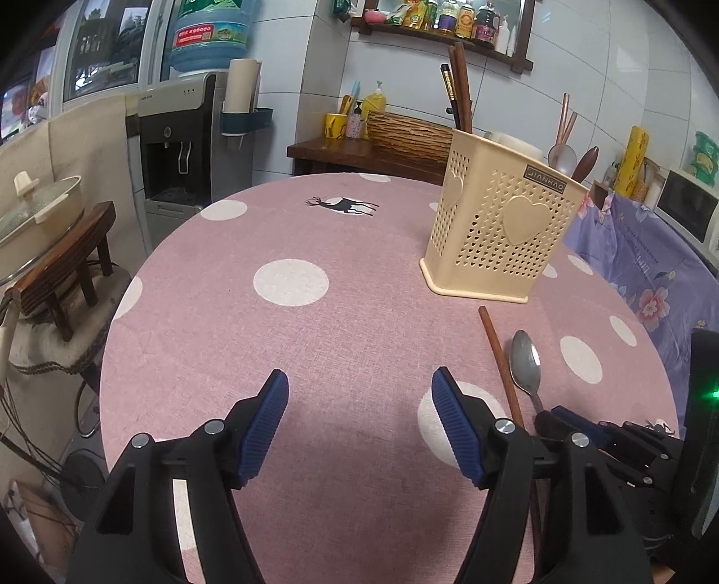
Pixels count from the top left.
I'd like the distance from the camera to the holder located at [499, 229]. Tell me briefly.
The holder located at [499, 229] lies at roughly 22.1 centimeters from the camera.
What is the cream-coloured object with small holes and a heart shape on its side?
It is a plastic utensil holder.
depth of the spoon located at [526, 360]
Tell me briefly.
Measured from the camera, the spoon located at [526, 360] is 19.1 centimeters away.
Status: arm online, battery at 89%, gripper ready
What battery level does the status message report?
89%
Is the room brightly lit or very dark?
Brightly lit
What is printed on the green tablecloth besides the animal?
The tablecloth is pink, with white dots.
